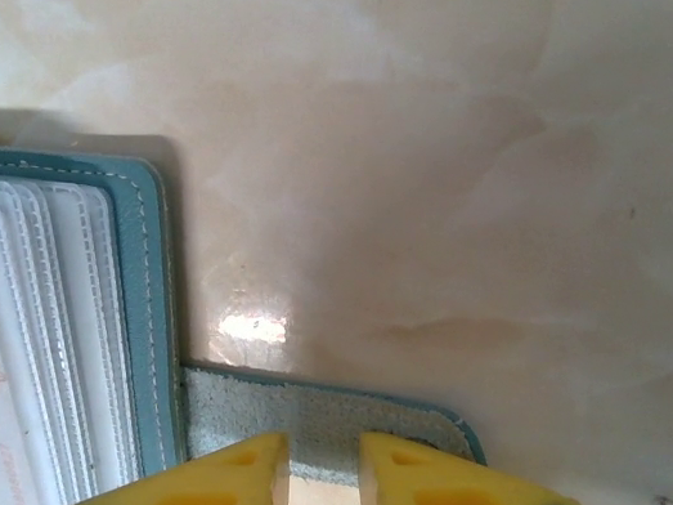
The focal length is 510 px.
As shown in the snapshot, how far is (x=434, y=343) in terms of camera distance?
8.3 cm

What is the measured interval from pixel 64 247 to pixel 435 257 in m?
0.063

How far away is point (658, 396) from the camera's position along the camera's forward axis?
75 millimetres

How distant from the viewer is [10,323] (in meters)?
0.093

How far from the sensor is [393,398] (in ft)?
0.289

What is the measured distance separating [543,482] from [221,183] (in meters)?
0.074

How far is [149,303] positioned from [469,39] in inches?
2.64

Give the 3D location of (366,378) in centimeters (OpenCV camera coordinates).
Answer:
(0.5, 2.2, 8.8)

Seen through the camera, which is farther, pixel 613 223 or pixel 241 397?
pixel 241 397

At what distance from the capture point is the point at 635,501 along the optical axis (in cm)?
8.1

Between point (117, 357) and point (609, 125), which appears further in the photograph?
point (117, 357)

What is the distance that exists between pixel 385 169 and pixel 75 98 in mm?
56

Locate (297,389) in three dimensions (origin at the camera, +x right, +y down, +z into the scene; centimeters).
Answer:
(-0.7, 2.5, 9.2)

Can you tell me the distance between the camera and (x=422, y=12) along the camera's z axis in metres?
0.069

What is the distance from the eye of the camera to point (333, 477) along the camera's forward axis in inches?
3.79

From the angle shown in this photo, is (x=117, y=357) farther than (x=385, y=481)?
Yes

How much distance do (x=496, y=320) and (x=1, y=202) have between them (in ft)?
0.278

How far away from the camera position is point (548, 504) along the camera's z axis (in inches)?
2.53

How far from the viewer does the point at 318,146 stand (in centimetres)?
7.8

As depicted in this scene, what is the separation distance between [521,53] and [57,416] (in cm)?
10.5

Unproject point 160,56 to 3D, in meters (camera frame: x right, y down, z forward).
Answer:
(-0.028, -0.032, 0.081)
